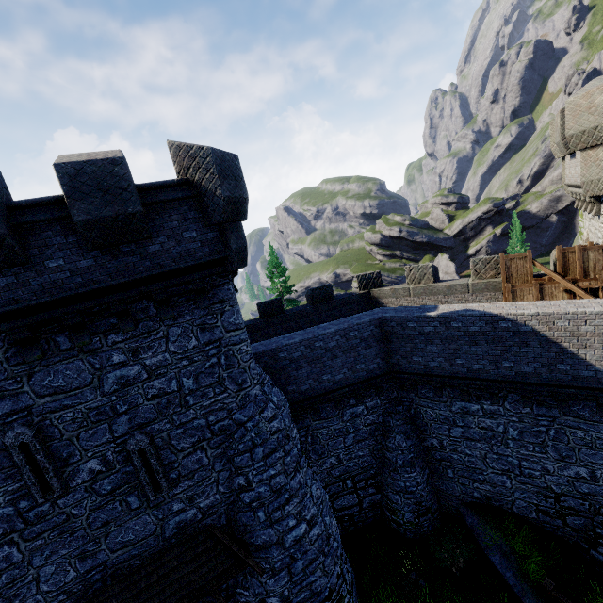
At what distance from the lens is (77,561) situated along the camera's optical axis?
318 inches

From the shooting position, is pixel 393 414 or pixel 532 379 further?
pixel 393 414

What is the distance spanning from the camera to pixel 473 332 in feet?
35.5

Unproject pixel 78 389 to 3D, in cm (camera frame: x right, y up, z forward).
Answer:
(-564, -223, 764)

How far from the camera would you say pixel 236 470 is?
9727 millimetres

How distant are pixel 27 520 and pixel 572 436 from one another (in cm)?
1667

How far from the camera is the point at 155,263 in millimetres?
7645

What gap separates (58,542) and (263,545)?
569 cm

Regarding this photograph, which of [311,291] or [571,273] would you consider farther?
[311,291]

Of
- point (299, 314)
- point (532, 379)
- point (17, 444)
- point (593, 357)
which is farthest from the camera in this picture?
point (299, 314)

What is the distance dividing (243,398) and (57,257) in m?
6.14

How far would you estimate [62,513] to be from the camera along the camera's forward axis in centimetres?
779

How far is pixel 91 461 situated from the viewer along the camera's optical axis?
313 inches

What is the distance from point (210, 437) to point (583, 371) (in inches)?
465

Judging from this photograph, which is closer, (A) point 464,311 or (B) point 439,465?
(A) point 464,311

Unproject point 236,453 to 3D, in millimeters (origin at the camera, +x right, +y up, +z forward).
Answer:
(-2077, -4826, 9562)

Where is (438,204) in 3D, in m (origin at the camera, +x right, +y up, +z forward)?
(32.88, 23.16, 72.31)

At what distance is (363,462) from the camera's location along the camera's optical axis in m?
14.3

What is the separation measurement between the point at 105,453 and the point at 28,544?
8.53 ft

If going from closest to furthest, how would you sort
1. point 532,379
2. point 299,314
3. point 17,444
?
point 17,444, point 532,379, point 299,314

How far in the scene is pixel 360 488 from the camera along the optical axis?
47.9 feet

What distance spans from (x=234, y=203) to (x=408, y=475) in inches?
535

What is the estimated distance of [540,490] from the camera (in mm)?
11828
